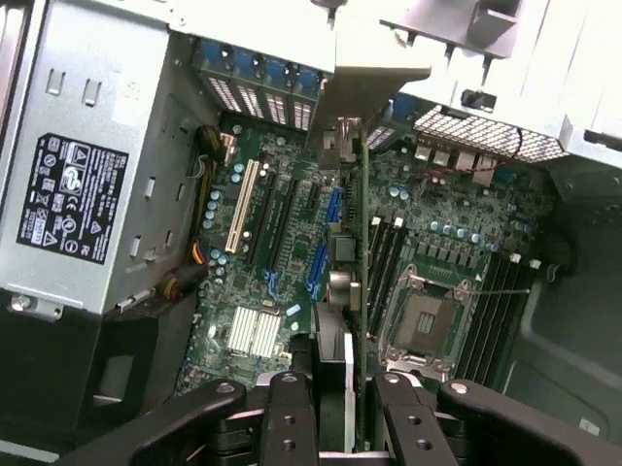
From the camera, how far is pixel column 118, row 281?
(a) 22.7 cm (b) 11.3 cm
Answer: a
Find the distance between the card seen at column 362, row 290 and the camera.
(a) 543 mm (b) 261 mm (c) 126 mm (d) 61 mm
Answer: c
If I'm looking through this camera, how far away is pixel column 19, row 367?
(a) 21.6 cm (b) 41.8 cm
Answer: a
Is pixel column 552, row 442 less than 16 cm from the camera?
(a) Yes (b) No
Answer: a
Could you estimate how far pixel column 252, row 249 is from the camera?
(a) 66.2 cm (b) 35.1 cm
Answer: b
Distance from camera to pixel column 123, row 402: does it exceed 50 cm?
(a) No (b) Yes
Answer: a
